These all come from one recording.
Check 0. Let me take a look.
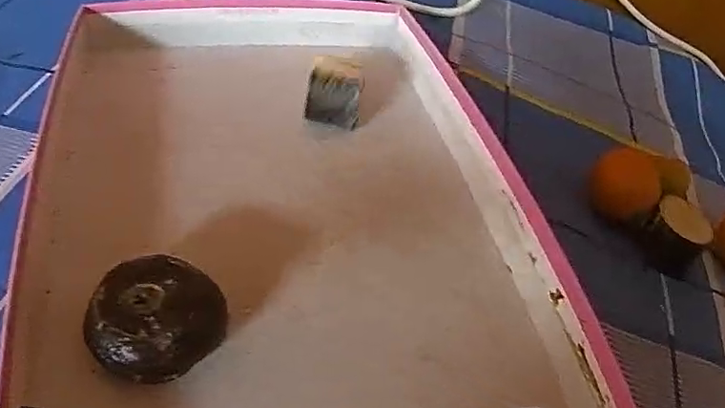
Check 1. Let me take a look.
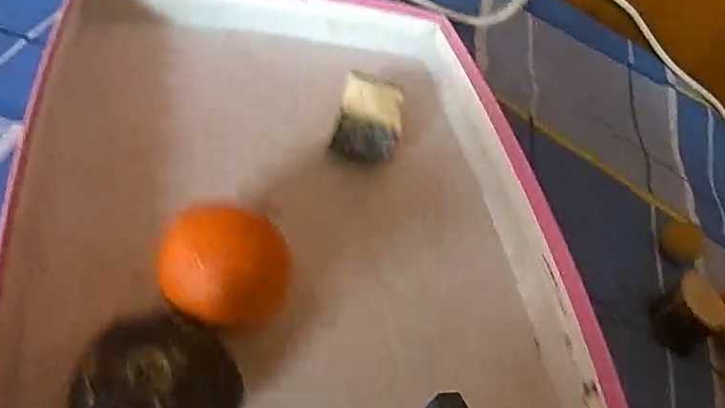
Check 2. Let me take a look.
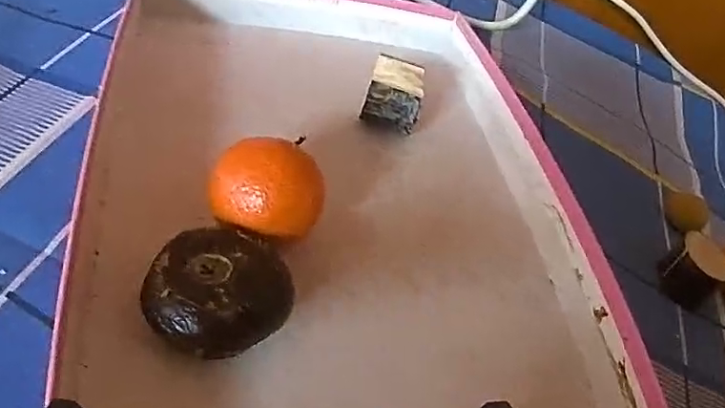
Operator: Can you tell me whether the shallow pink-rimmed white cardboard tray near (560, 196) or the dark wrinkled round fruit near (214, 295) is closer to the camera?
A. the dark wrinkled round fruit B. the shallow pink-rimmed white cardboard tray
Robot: A
